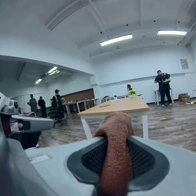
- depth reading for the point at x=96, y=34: 2.54 m.
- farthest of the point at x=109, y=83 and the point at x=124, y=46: The point at x=109, y=83.
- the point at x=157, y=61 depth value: 2.60 m.
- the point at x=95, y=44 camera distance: 3.11 m.
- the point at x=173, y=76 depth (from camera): 2.32 m.
